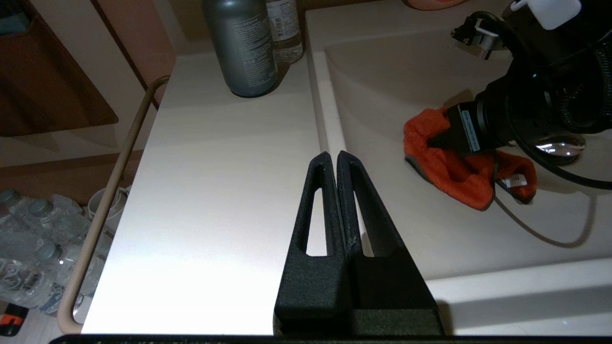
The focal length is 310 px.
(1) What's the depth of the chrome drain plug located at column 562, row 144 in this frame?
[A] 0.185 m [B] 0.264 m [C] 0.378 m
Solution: C
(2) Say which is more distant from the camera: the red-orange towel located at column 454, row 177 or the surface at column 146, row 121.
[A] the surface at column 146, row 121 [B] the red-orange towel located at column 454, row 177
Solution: A
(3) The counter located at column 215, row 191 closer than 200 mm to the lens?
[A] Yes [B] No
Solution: B
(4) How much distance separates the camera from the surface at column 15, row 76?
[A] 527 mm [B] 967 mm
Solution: A
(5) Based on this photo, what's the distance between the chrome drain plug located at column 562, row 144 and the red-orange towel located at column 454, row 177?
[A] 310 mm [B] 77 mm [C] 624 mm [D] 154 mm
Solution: D
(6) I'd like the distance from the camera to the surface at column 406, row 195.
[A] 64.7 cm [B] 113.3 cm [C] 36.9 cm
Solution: C
